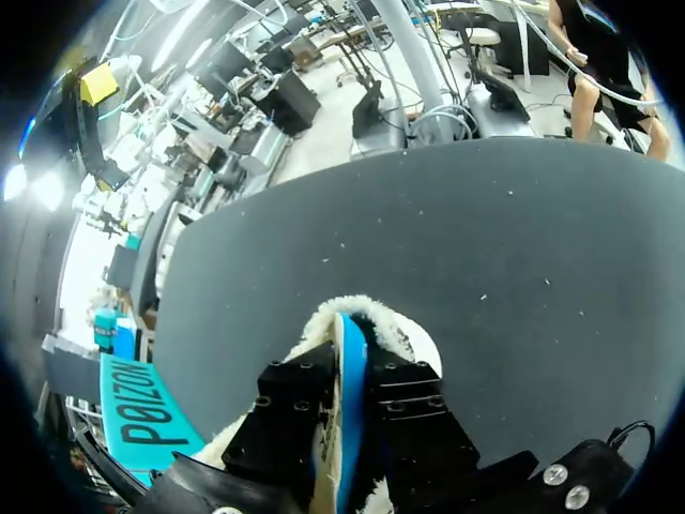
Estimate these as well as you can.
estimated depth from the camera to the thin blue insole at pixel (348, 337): 4 in
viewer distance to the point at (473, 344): 4 in
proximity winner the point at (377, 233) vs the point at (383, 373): the point at (383, 373)
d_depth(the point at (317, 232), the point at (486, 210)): 3 in
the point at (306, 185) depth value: 9 in
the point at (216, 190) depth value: 93 in
